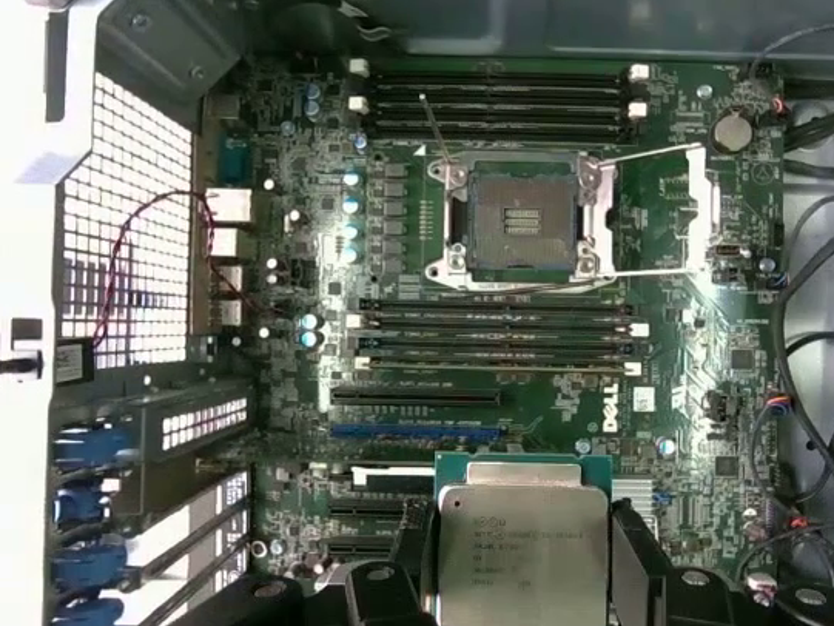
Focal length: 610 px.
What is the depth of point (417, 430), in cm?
33.0
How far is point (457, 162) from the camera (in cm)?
33.3
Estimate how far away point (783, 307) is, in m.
0.317
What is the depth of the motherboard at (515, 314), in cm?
33.3
